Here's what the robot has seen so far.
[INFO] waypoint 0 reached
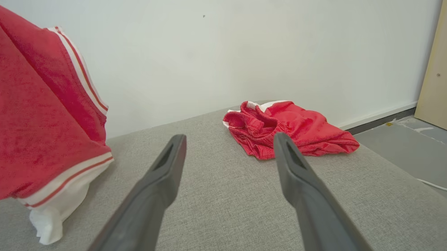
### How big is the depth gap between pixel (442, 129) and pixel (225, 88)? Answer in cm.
Subtracting the depth of pixel (225, 88) from that of pixel (442, 129) gives 12.1 centimetres.

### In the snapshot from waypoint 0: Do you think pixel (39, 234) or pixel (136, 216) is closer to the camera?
In the comparison between pixel (39, 234) and pixel (136, 216), the closer to the camera is pixel (136, 216).

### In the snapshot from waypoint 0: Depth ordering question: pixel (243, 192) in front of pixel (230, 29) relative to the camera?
Yes

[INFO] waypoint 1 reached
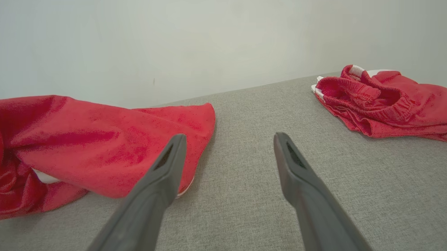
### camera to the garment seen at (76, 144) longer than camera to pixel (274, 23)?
No

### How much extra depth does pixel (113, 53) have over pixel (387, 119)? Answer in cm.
Pixel (113, 53) is more remote from the camera than pixel (387, 119) by 34.4 centimetres.

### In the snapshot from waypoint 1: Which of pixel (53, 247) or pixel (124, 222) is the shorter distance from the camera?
Comparing how far pixel (53, 247) and pixel (124, 222) are from the camera, the nearer is pixel (124, 222).

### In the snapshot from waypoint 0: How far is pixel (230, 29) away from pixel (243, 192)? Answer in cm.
A straight line from pixel (230, 29) to pixel (243, 192) would be 48.2 centimetres long.

